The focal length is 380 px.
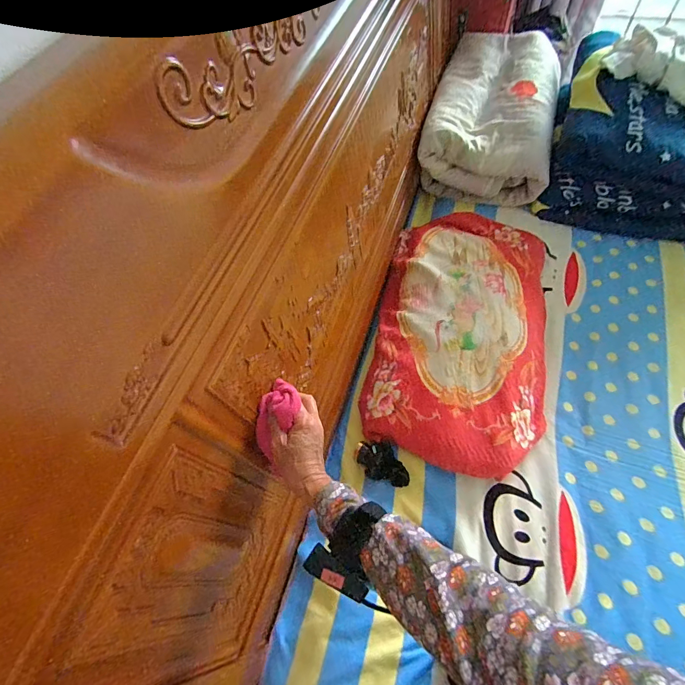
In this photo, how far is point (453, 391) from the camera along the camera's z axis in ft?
2.510

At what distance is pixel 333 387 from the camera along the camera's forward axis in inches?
29.86

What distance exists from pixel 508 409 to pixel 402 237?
0.523 meters

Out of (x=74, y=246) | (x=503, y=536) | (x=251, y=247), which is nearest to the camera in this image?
(x=74, y=246)

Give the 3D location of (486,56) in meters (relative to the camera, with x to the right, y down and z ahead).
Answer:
(0.428, -0.852, 1.131)

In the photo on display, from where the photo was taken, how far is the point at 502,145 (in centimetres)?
96.9

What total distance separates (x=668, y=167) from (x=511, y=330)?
527 millimetres

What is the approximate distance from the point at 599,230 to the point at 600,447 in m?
0.606

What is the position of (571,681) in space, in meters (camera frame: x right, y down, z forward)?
(0.132, 0.196, 0.219)

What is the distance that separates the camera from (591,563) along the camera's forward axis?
675 mm

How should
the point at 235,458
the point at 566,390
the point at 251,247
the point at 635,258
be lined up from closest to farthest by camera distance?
1. the point at 251,247
2. the point at 235,458
3. the point at 566,390
4. the point at 635,258

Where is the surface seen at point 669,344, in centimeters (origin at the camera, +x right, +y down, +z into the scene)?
(73.8, 0.5, 85.7)

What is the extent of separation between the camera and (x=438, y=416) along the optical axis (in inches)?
29.52

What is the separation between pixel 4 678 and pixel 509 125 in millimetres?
1256

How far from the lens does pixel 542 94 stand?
1.058m

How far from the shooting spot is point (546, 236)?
3.360ft

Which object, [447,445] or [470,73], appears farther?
[470,73]

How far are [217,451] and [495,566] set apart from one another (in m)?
0.566

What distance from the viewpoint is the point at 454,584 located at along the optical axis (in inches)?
12.85

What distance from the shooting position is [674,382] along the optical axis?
0.814 meters

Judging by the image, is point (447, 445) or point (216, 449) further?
point (447, 445)

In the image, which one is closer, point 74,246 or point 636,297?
point 74,246

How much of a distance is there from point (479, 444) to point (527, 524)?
0.169 meters
